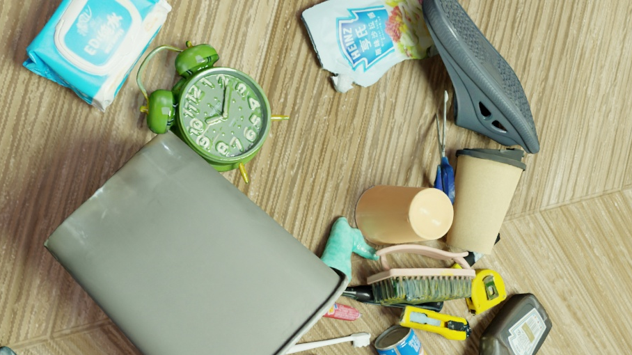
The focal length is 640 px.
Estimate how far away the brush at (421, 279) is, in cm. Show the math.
Opposite edges: (367, 278), (475, 273)
True size across the view ≈ 13.7 cm
Size in the image = sqrt((475 - 367)^2 + (278 - 273)^2) = 108 px
Depth = focal length * true size / size in the image = 640 * 13.7 / 108 = 81.2 cm
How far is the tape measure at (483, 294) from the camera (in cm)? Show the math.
Opposite edges: (481, 268), (481, 313)
True size across the view ≈ 6.1 cm
Size in the image = 313 - 268 = 45 px
Depth = focal length * true size / size in the image = 640 * 6.1 / 45 = 86.8 cm
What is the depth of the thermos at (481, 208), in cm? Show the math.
Opposite edges: (493, 148), (481, 253)
True size across the view ≈ 13.9 cm
Size in the image = sqrt((493 - 481)^2 + (253 - 148)^2) = 106 px
Depth = focal length * true size / size in the image = 640 * 13.9 / 106 = 83.9 cm
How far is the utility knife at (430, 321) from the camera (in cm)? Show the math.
Opposite edges: (401, 315), (470, 332)
True size across the view ≈ 9.3 cm
Size in the image = sqrt((470 - 401)^2 + (332 - 315)^2) = 71 px
Depth = focal length * true size / size in the image = 640 * 9.3 / 71 = 83.8 cm
